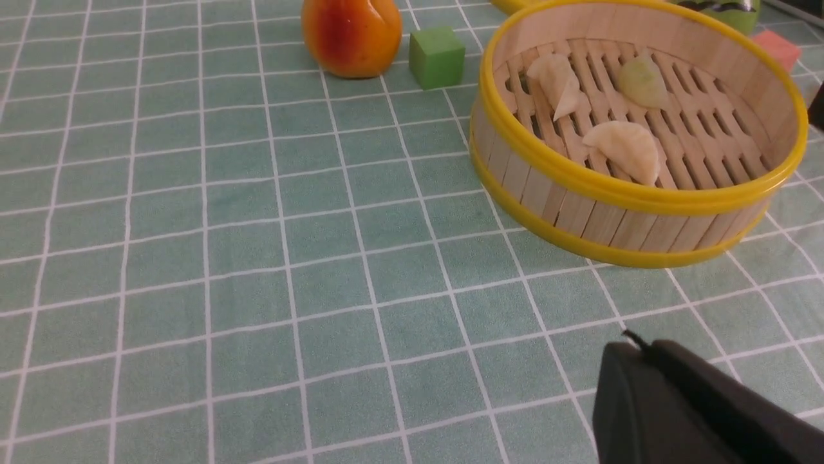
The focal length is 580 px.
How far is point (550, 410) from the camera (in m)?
0.311
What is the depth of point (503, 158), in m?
0.379
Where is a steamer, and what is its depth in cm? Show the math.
Location: (637, 212)
Edges: (473, 102), (800, 162)
Size in pixels = √((800 − 473)² + (162 − 102)²) = 332 px
Actual size ≈ 20.5 cm
Depth = focal length × actual size ÷ size in pixels = 580 × 20.5 ÷ 332 = 35.8 cm
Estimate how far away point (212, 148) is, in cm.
42.6
